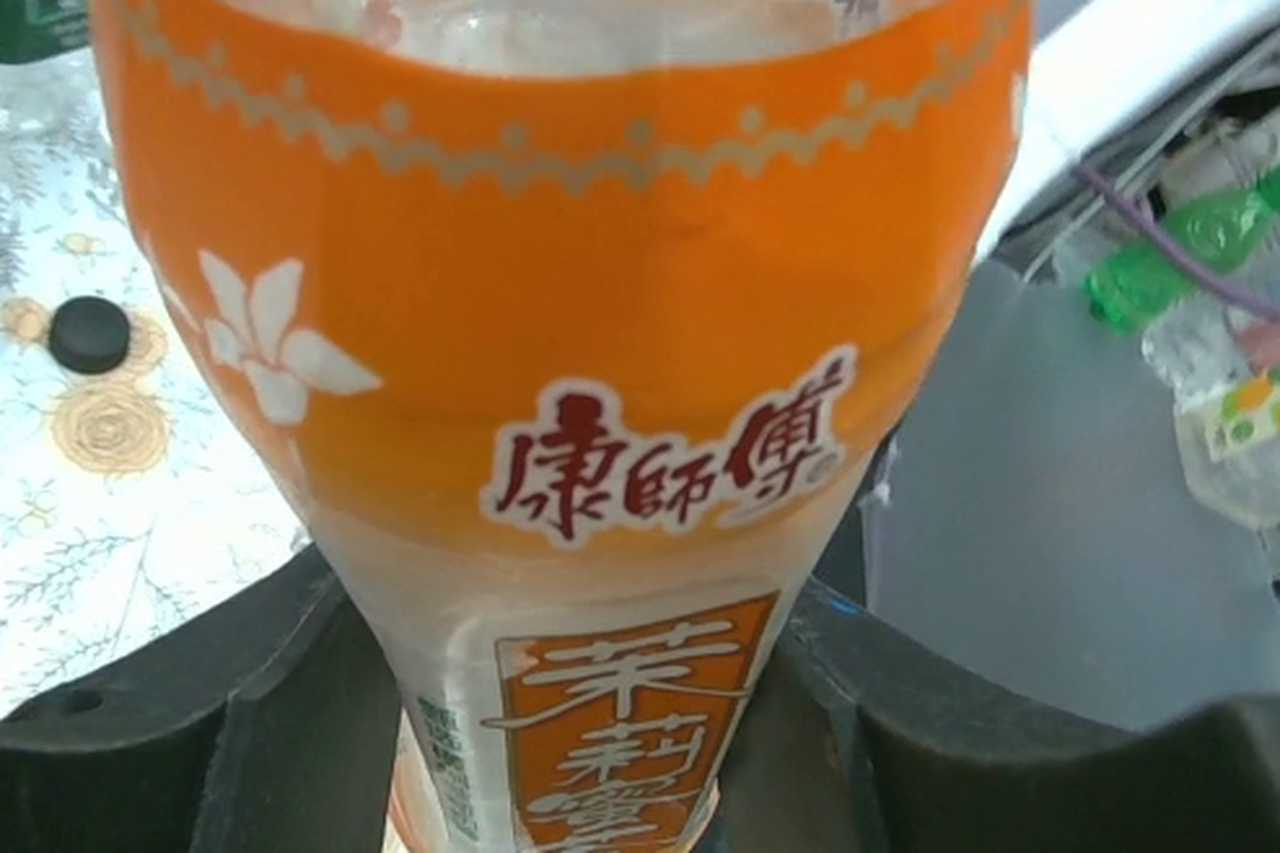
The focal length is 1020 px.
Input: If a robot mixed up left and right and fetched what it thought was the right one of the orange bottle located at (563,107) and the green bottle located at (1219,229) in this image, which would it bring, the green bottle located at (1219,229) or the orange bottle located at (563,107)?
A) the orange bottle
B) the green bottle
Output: A) the orange bottle
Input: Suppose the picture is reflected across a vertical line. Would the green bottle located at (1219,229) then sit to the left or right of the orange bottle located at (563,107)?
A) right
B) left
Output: B) left
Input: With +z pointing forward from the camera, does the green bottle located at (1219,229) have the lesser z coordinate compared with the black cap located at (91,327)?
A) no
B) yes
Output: A) no
